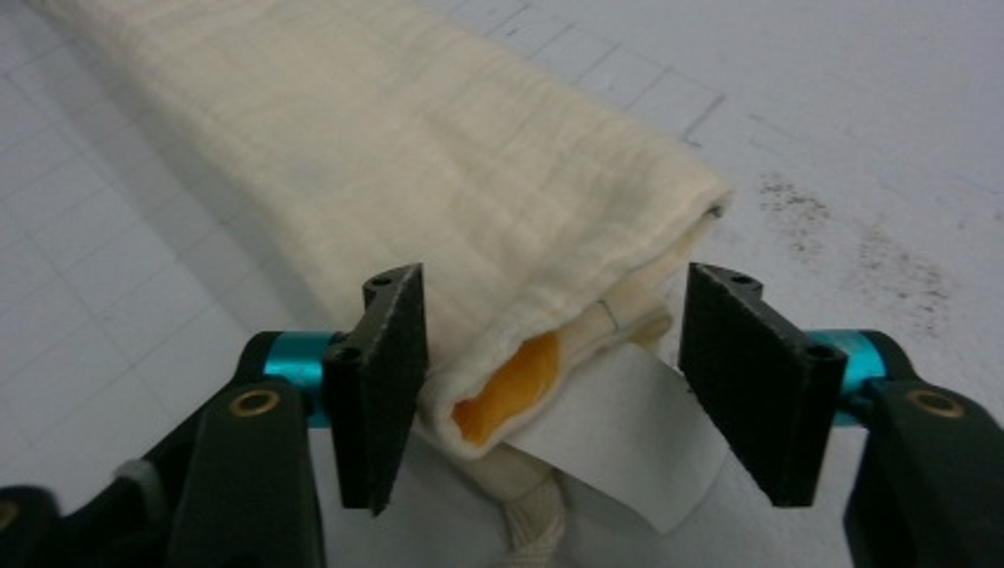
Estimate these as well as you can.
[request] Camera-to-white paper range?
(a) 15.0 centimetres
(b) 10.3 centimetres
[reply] (b) 10.3 centimetres
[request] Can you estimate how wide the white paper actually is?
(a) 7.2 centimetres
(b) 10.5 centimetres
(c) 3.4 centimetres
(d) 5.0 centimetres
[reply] (c) 3.4 centimetres
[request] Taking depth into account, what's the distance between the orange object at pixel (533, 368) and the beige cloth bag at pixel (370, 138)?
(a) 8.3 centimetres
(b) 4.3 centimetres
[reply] (a) 8.3 centimetres
